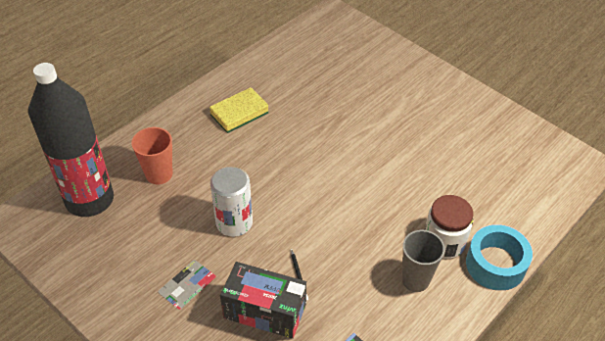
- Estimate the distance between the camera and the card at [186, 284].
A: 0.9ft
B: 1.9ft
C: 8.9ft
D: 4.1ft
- D
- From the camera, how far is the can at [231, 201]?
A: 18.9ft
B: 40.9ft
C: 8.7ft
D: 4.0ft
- D
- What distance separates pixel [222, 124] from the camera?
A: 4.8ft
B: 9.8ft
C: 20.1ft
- A
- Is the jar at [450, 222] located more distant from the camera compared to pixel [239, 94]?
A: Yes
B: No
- B
